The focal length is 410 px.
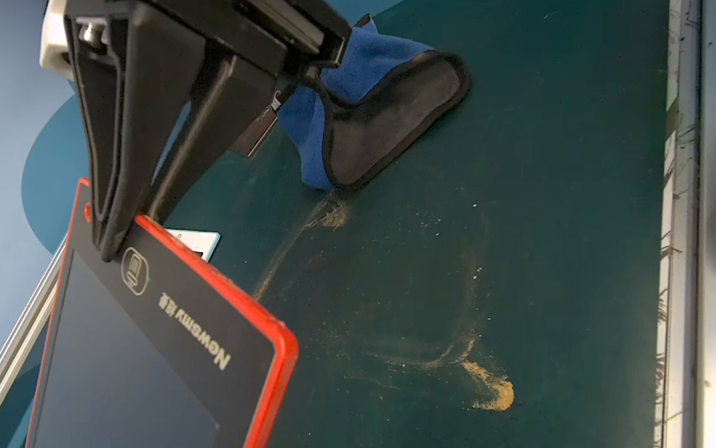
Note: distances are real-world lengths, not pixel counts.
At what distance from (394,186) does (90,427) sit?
0.999ft

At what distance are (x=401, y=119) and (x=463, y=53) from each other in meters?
0.089

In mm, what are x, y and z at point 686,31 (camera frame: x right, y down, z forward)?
(206, -115, 327)

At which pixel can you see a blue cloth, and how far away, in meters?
(373, 123), 0.416 meters

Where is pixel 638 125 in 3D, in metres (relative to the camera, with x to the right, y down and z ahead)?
(0.171, -0.055, 0.306)

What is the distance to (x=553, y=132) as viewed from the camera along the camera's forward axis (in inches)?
13.16

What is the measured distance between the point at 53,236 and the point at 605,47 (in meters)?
0.689

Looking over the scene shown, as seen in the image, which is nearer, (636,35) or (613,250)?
(613,250)

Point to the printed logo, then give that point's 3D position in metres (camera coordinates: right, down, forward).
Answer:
(133, 269), at (-0.073, 0.014, 0.121)

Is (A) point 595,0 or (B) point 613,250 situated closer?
(B) point 613,250

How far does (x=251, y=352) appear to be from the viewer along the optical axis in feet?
0.275

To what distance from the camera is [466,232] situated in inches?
12.71

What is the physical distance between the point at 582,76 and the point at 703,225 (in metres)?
0.139

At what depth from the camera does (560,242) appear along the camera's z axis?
0.287 metres

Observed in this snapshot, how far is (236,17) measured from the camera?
0.110 metres

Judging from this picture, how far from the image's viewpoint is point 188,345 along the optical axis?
97mm

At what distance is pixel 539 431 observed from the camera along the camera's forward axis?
233mm

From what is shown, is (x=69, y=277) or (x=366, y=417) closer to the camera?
(x=69, y=277)

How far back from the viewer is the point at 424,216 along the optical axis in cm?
35.0
